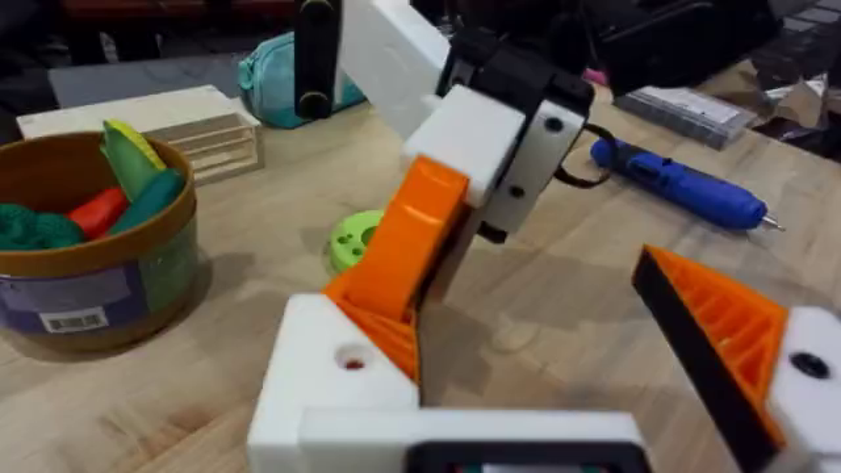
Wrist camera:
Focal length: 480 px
gripper aperture needed for the blue screwdriver located at (677, 184)? Report lengths in inches. Use a full sentence. -> The estimated width of the blue screwdriver located at (677, 184) is 1.8 inches.
Which object lies further away from the lens, the bucket located at (91, 250) or the blue screwdriver located at (677, 184)? Use a full sentence. -> Of the bucket located at (91, 250) and the blue screwdriver located at (677, 184), the one farther from the camera is the blue screwdriver.
Distance between the blue screwdriver located at (677, 184) and the bucket located at (91, 250) please
Report lengths in inches. Use a full sentence. -> The Euclidean distance from the blue screwdriver located at (677, 184) to the bucket located at (91, 250) measures 22.5 inches.
